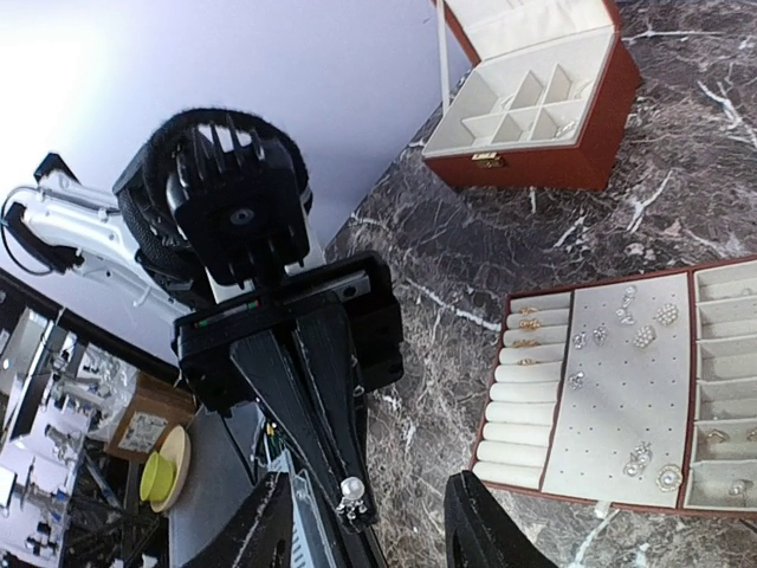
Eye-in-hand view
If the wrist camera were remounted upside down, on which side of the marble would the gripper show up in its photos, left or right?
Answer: Right
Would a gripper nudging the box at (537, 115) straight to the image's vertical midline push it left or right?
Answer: Left
